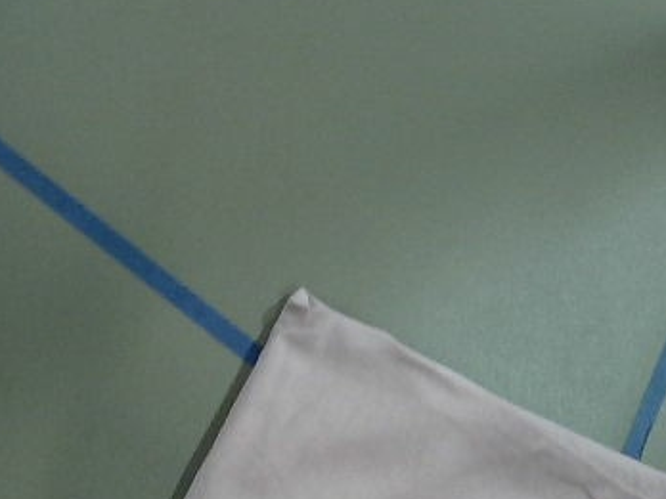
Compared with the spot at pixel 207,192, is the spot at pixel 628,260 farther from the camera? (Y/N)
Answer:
Y
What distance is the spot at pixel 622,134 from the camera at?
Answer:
19.4 inches
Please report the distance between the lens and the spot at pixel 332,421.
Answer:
14.1 inches
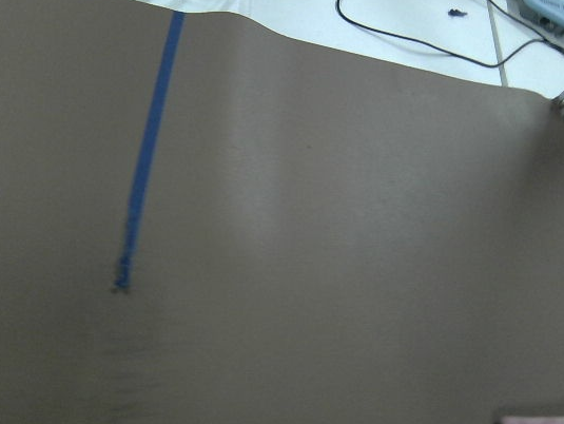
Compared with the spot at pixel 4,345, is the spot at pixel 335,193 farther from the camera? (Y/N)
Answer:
Y
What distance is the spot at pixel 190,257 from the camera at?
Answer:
12.8 inches
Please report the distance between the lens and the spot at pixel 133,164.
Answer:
13.8 inches
